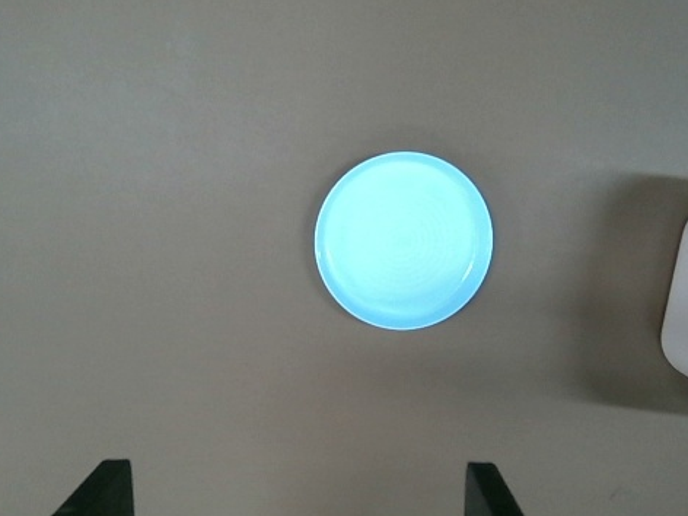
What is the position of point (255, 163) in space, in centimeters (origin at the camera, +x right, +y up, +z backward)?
(-9.3, 9.8, -59.5)

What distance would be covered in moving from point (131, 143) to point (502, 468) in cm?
54.0

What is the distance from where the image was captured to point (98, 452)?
61.8 centimetres

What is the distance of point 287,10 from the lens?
1.906 ft

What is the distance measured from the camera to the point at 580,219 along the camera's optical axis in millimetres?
610

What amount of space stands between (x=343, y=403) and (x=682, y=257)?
1.285ft

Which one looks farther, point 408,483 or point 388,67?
point 408,483

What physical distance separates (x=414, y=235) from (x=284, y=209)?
140 mm

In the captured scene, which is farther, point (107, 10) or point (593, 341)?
point (593, 341)

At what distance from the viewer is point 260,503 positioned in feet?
2.07

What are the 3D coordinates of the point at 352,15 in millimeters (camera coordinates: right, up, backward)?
(8, 246, -583)

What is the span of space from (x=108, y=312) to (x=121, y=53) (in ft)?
0.89

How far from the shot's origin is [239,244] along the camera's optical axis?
60.2cm

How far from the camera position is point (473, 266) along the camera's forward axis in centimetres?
60.0

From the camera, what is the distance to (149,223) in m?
0.60

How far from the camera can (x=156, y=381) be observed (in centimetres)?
61.3

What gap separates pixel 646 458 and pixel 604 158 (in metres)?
0.34

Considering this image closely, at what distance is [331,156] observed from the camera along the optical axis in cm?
59.7

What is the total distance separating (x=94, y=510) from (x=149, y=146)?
0.52m

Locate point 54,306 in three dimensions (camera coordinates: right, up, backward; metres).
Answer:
(-0.313, -0.053, -0.601)
